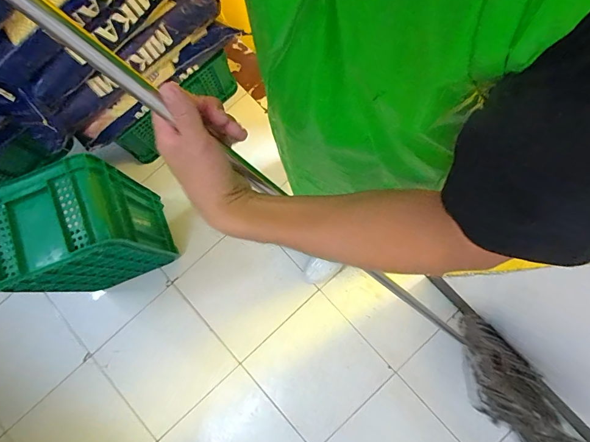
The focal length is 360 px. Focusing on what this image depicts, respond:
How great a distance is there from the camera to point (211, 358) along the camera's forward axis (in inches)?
51.38

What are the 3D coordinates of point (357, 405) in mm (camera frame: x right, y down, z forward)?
(219, 646, 1254)

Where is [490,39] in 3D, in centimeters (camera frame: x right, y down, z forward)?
(9.3, -8.7, 17.5)

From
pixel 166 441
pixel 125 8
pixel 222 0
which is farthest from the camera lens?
pixel 166 441

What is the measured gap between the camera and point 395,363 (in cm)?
127.2

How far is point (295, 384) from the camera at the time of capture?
1.285 metres

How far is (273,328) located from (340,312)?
24.7 cm

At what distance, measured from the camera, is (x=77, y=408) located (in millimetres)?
1261

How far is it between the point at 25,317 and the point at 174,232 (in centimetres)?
67.1

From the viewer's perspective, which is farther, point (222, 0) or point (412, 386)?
point (412, 386)

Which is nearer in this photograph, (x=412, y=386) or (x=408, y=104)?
(x=408, y=104)

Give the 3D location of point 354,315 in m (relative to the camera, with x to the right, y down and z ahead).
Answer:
(0.213, 0.339, 1.287)

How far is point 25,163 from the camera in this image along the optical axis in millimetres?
1312

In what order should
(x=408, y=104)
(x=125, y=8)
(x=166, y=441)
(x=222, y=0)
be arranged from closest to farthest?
(x=408, y=104)
(x=125, y=8)
(x=222, y=0)
(x=166, y=441)

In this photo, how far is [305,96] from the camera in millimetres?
348

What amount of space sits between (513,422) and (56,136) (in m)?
1.489

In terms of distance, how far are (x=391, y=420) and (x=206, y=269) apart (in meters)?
0.849

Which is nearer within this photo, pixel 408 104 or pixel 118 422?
pixel 408 104

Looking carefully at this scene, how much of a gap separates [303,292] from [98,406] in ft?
2.716

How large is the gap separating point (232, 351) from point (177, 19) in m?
1.082

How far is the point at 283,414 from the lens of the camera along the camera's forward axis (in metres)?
1.254

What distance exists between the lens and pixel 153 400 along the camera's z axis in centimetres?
127.0

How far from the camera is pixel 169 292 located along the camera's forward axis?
135.1 cm
